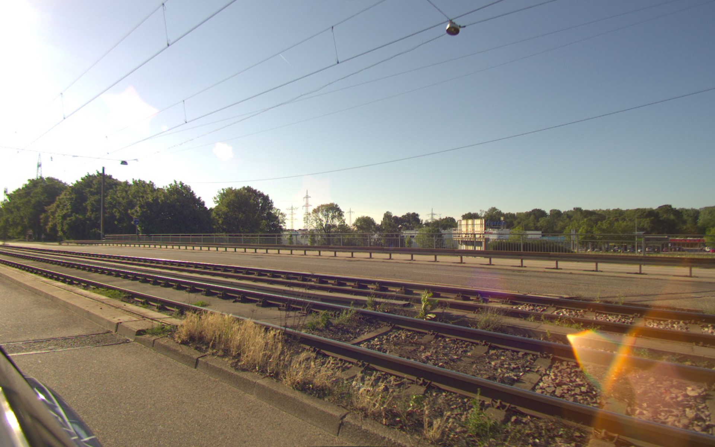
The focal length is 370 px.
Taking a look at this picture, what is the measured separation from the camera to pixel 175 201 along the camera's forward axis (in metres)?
55.6

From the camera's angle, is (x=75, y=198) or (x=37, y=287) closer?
(x=37, y=287)

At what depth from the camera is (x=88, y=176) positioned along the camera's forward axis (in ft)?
257

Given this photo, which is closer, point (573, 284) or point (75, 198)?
point (573, 284)

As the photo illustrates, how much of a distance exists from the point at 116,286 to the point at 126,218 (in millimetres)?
56437

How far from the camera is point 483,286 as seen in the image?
1004 cm

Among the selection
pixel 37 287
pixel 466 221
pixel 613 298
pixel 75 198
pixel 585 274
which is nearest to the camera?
pixel 613 298

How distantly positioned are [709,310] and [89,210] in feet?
253

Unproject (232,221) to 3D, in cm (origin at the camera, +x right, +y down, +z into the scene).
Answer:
(-2491, -16, 7756)

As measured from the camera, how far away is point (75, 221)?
212ft

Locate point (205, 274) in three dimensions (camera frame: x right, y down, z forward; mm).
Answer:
(-4574, 1588, 11575)

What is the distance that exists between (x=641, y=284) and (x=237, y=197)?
7661cm

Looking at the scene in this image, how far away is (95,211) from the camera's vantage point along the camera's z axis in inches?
2532

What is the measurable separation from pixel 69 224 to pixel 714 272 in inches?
3200

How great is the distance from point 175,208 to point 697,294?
179 ft

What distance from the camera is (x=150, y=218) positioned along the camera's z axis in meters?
51.7

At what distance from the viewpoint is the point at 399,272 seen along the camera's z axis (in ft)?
44.9

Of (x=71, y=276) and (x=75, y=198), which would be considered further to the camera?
(x=75, y=198)

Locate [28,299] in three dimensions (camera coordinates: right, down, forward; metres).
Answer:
(-6.74, 1.57, 7.74)

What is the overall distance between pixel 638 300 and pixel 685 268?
9685mm

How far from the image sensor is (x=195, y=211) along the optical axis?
59251mm

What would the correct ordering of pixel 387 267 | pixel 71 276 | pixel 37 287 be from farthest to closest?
pixel 387 267 → pixel 71 276 → pixel 37 287

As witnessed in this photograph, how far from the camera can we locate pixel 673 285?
10572mm
